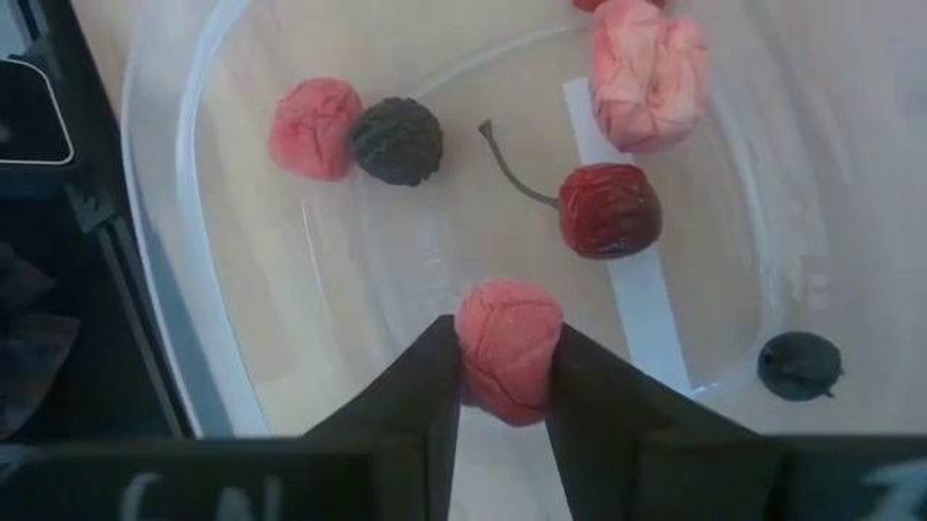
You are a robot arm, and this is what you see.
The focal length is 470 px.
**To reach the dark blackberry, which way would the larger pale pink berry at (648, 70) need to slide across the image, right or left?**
left

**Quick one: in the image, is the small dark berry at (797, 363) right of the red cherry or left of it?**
right

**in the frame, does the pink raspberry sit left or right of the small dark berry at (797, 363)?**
left

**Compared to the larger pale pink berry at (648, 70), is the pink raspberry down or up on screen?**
down

